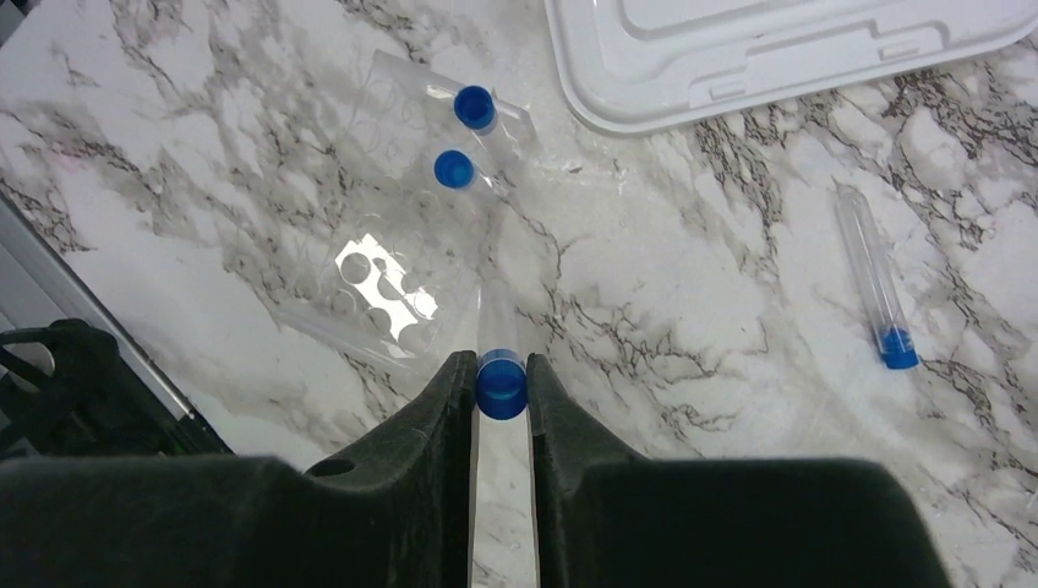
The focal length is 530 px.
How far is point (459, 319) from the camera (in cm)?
27.4
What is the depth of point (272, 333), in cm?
28.7
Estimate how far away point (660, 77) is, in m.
0.24
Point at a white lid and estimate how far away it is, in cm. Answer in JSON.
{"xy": [668, 61], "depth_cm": 24.0}
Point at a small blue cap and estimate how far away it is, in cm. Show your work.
Position in the image: (452, 168)
Edges: (435, 160), (473, 179)
Size in pixels = sqrt((473 - 435)**2 + (179 - 160)**2) = 42 px
True size ~ 1.4 cm
Depth = focal length * true size / size in pixels = 530 * 1.4 / 42 = 17.7 cm
